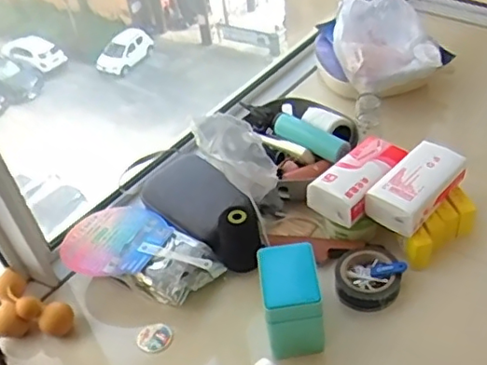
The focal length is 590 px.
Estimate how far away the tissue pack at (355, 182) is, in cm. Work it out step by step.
Edge pixels: (381, 138), (324, 217)
Physical size ≈ 16.4 cm
Apparent size = √((381 − 324)² + (217 − 138)²) = 97 px
Distance = focal length × physical size ÷ apparent size = 590 × 16.4 ÷ 97 = 99.8 cm
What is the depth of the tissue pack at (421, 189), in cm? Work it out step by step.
Edge pixels: (448, 148), (379, 224)
Physical size ≈ 16.7 cm
Apparent size = √((448 − 379)² + (224 − 148)²) = 103 px
Distance = focal length × physical size ÷ apparent size = 590 × 16.7 ÷ 103 = 95.7 cm
